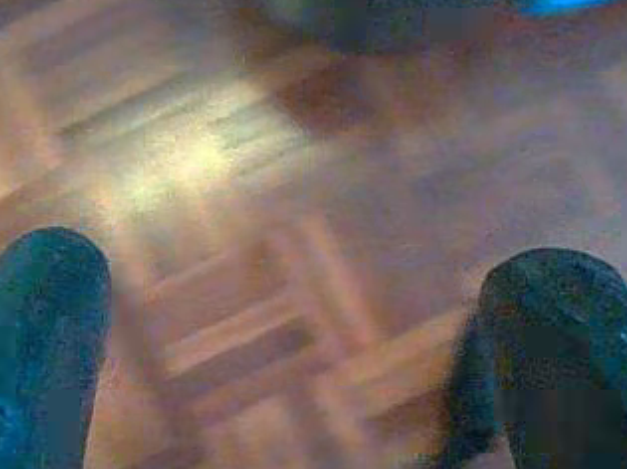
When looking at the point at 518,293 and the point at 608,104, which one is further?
the point at 608,104

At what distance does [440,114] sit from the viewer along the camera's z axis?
2.139 feet

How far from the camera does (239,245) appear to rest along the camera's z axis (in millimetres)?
640

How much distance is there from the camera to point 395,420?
64.8cm

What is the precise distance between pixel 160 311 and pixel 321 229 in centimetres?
14.5

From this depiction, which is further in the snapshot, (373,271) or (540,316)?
(373,271)

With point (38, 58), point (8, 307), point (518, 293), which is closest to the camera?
point (8, 307)

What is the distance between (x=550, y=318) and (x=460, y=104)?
22.91 inches

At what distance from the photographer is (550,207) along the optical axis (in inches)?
25.51

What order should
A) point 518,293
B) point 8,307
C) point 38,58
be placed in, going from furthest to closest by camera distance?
1. point 38,58
2. point 518,293
3. point 8,307

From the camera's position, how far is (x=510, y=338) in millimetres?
99

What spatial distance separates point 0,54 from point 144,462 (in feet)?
1.15

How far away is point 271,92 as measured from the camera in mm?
642

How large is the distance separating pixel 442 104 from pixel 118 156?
26.3cm

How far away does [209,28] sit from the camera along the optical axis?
2.059 feet

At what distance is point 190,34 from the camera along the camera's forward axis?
0.63 metres

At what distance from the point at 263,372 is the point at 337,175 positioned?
0.549 ft

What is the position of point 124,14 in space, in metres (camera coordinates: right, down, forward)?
(-0.152, -0.175, 0.629)

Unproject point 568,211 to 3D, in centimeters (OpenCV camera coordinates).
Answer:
(19.6, -1.8, 64.9)

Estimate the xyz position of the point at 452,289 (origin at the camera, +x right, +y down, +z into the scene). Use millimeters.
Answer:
(107, 43, 645)

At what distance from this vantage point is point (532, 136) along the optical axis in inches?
25.43

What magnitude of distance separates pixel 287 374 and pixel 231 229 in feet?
0.41

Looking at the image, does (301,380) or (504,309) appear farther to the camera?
(301,380)
